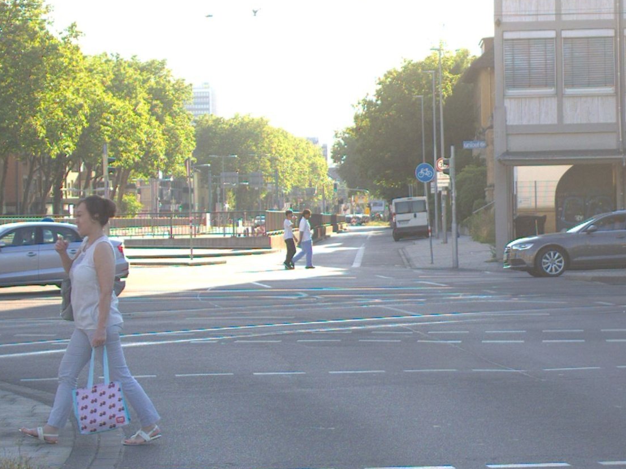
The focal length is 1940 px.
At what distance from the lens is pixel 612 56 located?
57612 mm

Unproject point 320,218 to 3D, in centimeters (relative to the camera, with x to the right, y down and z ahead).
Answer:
(21, -46, 5563)

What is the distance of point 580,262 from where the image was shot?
42.4 m

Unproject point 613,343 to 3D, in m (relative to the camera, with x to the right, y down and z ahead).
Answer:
(3.33, 1.21, 21.36)

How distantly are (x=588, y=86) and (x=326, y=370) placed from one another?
134 feet

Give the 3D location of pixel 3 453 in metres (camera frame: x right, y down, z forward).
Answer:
(-1.91, 1.35, 12.03)

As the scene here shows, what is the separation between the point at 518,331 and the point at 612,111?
3544 centimetres

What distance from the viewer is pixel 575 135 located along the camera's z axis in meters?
57.9

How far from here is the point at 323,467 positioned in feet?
37.6

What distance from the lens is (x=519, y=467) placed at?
1134 centimetres

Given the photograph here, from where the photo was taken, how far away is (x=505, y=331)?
76.4 feet

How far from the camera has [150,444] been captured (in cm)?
1240

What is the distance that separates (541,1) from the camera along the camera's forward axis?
57939mm

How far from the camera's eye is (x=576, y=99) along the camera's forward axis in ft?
190

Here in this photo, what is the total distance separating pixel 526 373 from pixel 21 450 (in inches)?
269

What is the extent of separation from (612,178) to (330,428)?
49.8 metres

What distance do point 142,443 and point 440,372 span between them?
5.97 metres
